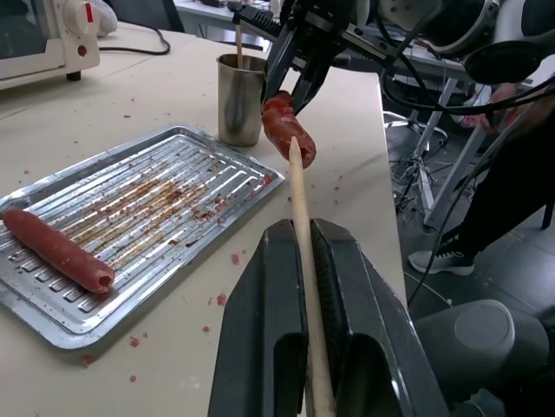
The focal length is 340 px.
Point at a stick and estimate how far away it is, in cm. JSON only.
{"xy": [318, 369], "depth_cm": 6.5}
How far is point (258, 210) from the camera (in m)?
0.290
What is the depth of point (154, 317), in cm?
18.8
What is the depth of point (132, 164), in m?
0.311
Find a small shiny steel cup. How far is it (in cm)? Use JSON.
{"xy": [239, 86], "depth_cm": 34.7}
